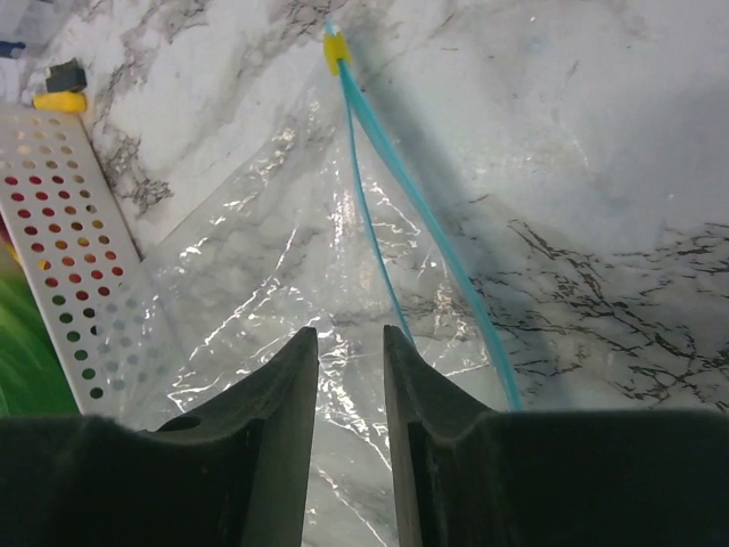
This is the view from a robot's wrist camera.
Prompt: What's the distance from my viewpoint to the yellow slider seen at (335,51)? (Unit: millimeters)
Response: About 181 millimeters from the camera.

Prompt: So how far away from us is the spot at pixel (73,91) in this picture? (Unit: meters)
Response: Around 0.391 meters.

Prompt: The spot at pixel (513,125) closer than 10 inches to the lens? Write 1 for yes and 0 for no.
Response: 1

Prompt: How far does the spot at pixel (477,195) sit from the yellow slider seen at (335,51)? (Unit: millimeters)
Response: Around 82 millimeters.

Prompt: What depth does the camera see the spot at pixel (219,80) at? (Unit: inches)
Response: About 10.3 inches.

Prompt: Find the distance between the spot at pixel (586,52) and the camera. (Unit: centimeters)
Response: That's 13.9 centimeters.

